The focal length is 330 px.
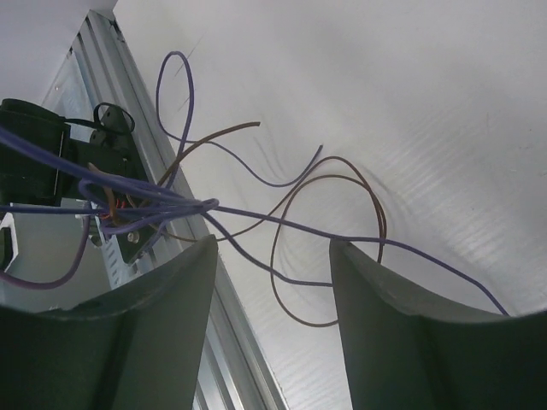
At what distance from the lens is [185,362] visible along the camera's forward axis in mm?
96

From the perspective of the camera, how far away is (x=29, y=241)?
1.787 feet

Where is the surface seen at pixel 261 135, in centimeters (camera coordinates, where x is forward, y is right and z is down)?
(27.6, -1.3, -5.5)

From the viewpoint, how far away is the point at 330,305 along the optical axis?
0.227 metres

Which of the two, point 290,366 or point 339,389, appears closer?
point 339,389

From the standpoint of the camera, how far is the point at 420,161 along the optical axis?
0.203 meters

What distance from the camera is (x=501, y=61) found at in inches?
7.25

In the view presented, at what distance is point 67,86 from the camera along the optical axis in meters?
0.526

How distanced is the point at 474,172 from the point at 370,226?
0.066 m

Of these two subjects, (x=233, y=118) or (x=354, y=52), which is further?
(x=233, y=118)

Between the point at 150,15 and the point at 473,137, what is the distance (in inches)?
14.91

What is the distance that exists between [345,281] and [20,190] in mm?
282

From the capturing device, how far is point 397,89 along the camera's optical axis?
0.215m

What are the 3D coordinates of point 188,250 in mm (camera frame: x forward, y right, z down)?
(125, -33, 18)

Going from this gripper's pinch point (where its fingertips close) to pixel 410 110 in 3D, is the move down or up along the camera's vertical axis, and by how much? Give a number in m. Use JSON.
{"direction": "up", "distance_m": 0.074}

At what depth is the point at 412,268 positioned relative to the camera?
0.199 m

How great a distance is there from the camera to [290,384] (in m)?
0.238

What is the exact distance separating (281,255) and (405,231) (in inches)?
3.63

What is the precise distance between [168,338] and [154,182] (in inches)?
11.60

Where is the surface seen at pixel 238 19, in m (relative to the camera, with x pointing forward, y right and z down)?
(0.306, -0.037, -0.166)

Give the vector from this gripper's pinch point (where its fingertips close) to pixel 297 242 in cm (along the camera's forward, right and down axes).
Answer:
(9.7, 1.5, 1.1)

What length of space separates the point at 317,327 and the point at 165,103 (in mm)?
275

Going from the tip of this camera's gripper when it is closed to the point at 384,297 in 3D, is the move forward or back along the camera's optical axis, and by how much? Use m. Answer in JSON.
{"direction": "back", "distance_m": 0.067}

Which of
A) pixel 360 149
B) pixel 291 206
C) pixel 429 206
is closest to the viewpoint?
pixel 429 206

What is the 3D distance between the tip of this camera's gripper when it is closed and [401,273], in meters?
0.096

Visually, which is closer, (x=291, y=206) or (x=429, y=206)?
(x=429, y=206)

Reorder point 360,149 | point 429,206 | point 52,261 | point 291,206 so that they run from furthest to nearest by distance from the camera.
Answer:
point 52,261 → point 291,206 → point 360,149 → point 429,206
